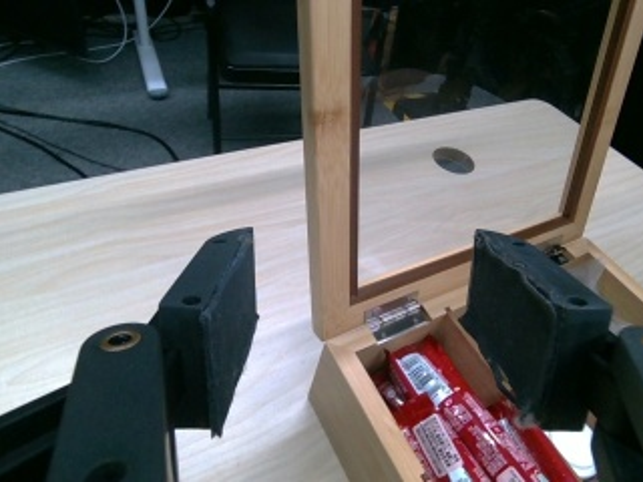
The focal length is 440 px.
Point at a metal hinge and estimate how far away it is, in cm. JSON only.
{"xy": [394, 316], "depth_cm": 25.4}
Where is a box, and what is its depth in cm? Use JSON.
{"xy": [523, 155], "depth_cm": 27.5}
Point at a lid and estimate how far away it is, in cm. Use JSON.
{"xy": [489, 81], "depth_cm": 23.3}
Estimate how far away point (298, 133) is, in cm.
158.2
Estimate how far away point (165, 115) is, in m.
1.521
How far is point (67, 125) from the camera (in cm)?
140.3
